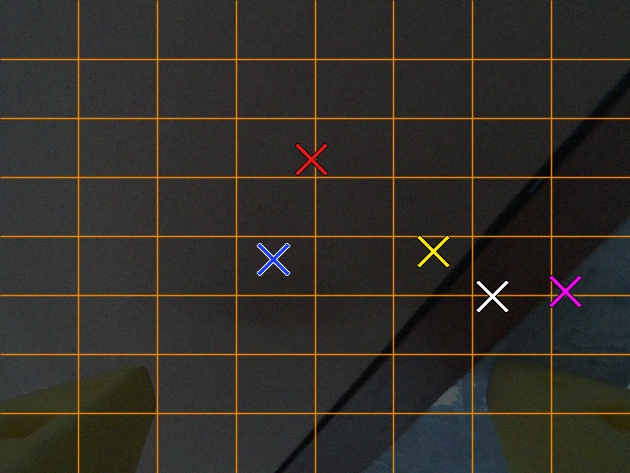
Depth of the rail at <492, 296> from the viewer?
0.093 m.

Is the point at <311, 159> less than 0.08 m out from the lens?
No.

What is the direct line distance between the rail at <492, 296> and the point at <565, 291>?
0.015 m.

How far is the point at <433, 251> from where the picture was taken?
0.096 m.

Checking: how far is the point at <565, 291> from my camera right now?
0.087 m.

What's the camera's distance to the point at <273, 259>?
0.113 m.

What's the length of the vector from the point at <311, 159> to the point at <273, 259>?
0.032 m.

